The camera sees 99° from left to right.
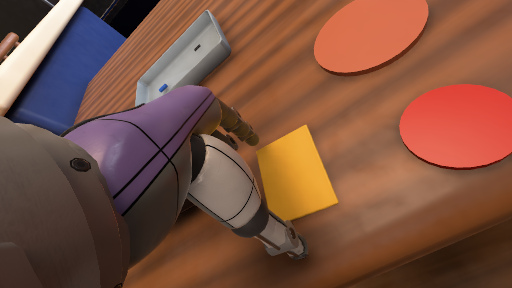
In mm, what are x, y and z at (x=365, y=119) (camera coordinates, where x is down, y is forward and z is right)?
(-20, 181, 91)

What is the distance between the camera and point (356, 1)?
23.5 centimetres

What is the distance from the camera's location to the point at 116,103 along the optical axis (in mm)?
604

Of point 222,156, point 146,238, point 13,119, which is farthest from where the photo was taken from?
point 13,119

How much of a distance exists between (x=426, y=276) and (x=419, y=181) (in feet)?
2.44

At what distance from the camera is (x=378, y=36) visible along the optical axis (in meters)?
0.20

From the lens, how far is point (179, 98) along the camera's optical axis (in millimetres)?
102

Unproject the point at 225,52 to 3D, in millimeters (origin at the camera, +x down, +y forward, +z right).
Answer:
(-144, 345, -48)

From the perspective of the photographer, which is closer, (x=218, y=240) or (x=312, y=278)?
(x=312, y=278)

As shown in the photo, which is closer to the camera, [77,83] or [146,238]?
[146,238]

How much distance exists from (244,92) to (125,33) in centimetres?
272.9

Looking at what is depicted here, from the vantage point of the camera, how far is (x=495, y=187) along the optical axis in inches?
4.88

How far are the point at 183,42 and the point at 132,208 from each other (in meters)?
0.47

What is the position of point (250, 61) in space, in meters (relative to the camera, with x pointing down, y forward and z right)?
(-0.118, 0.314, -0.008)

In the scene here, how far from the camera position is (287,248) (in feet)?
0.42

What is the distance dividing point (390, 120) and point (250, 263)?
16.3 centimetres

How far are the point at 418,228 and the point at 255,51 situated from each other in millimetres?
279

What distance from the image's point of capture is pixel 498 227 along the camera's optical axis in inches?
24.00

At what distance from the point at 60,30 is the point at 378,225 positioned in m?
1.38

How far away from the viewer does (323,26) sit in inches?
9.76

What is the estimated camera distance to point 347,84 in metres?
0.20

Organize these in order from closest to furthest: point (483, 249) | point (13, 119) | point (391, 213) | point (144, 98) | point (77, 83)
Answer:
point (391, 213) < point (144, 98) < point (483, 249) < point (13, 119) < point (77, 83)

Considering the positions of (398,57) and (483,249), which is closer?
(398,57)
